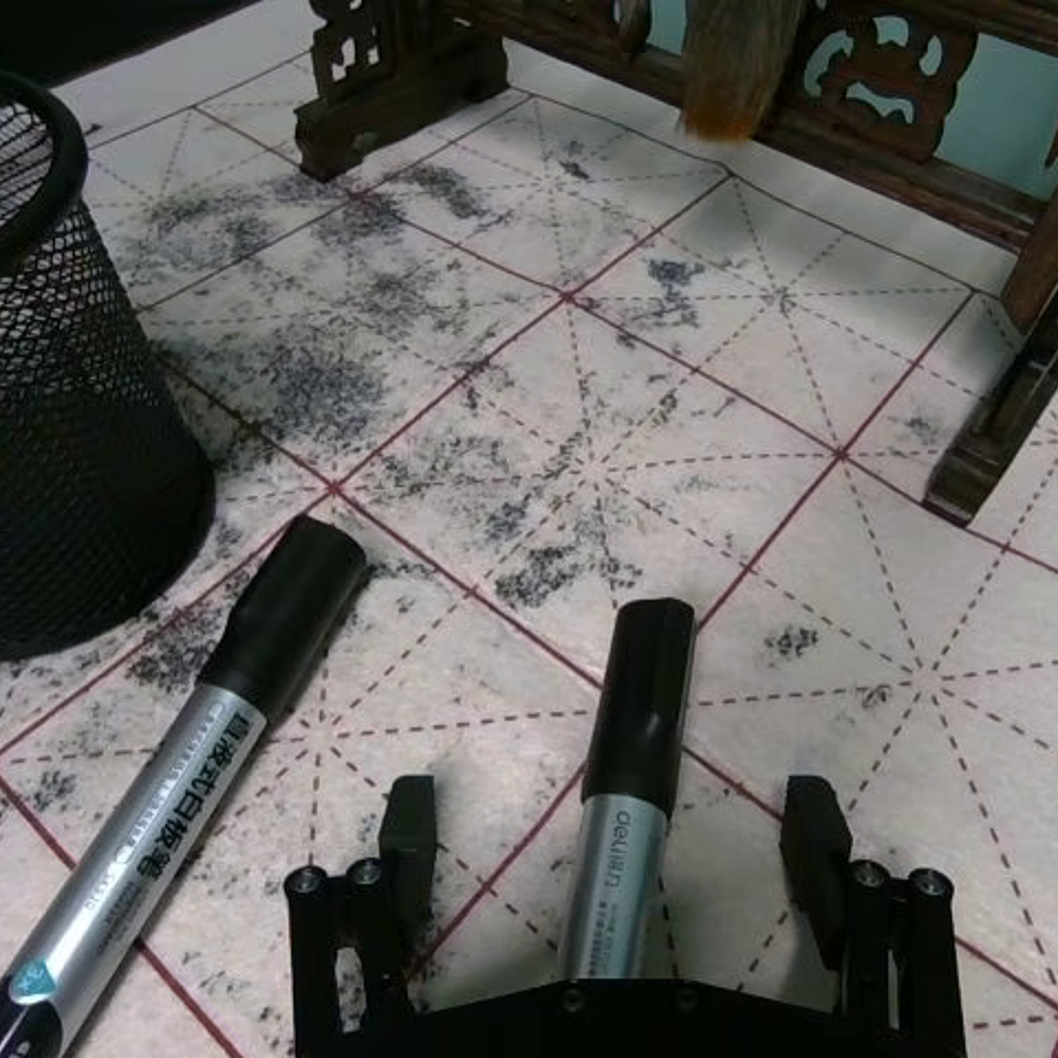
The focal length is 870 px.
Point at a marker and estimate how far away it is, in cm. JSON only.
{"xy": [289, 611], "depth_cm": 19.0}
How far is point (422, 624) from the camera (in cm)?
20.7
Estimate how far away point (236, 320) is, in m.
0.269
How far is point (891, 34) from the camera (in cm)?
21.9
